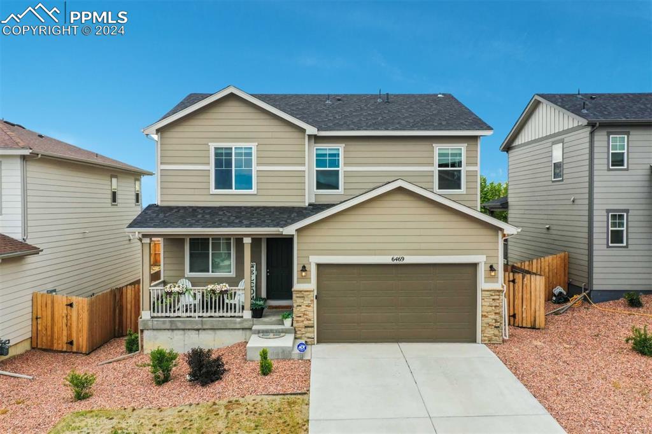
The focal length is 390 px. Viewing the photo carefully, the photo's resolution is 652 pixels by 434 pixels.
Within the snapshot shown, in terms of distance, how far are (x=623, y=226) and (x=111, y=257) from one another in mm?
18917

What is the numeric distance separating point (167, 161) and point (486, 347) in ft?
33.7

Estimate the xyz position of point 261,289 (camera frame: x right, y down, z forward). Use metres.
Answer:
(-1.97, 2.22, 11.87)

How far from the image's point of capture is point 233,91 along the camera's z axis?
1172 centimetres

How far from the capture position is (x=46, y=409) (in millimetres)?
7203

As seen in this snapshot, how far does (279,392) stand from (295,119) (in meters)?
7.59

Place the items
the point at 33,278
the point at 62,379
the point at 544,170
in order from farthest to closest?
the point at 544,170, the point at 33,278, the point at 62,379

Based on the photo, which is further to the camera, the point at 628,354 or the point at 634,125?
the point at 634,125

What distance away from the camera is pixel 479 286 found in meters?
9.87

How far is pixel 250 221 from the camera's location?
1062 centimetres

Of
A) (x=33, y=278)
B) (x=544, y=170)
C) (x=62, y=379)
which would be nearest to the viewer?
(x=62, y=379)

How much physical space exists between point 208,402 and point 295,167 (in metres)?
7.01

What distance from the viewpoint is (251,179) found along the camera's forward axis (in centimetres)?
1193

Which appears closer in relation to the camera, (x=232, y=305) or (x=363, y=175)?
(x=232, y=305)

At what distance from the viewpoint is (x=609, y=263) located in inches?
515

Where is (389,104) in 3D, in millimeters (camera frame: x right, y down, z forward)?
(2387, -4259, 14695)

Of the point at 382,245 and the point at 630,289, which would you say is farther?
the point at 630,289

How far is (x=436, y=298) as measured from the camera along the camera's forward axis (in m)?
9.95

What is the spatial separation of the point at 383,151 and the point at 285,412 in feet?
27.7

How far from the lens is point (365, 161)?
41.4 ft

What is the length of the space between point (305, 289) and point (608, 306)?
9961 mm

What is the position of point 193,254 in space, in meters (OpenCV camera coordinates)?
(-4.04, 1.13, 11.86)

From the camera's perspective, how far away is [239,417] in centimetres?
656
